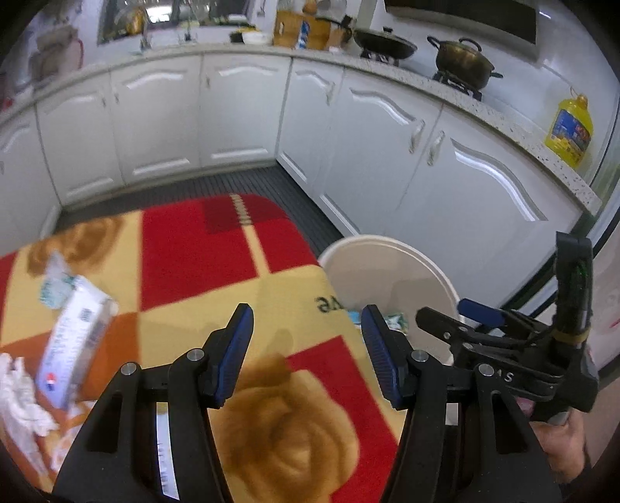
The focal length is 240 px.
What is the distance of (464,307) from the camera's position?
0.21m

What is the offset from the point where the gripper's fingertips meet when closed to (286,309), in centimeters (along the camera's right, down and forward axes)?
(-1.8, 1.6, 8.1)

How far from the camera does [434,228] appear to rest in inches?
24.16

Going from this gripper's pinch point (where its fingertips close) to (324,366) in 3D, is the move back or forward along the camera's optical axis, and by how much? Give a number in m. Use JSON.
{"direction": "forward", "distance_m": 0.052}

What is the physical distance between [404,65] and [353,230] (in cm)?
103.1

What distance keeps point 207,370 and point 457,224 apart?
650mm

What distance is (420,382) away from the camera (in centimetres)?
6.3

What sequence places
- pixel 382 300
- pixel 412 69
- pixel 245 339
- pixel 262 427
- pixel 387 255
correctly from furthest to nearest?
pixel 412 69
pixel 382 300
pixel 387 255
pixel 262 427
pixel 245 339

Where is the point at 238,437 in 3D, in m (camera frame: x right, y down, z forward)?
(-0.049, 0.133, 0.129)

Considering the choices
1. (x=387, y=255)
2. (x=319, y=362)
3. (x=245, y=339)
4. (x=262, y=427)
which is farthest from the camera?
(x=387, y=255)

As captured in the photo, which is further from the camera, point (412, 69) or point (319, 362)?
point (412, 69)

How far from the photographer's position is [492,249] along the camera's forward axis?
46.1cm

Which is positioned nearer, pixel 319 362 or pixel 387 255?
pixel 319 362

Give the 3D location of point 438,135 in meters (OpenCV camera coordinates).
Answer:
(0.348, -0.312, 0.508)

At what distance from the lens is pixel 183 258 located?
0.23m

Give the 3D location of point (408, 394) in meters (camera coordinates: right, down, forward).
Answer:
(0.033, 0.046, 0.063)

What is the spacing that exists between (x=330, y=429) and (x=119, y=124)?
4.328 feet

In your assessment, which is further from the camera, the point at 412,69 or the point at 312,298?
the point at 412,69

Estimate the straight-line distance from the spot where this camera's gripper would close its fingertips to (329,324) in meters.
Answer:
0.09

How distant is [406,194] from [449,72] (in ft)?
1.66

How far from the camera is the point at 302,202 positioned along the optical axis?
1.19m

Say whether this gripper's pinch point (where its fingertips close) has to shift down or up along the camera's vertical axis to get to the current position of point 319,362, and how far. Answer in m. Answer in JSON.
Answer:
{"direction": "down", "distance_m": 0.056}

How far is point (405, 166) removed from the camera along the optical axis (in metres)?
0.64

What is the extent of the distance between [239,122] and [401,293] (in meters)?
1.15

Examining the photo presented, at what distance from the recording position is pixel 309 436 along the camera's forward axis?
0.456ft

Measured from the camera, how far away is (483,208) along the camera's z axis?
460 millimetres

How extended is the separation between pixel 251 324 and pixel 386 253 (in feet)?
1.20
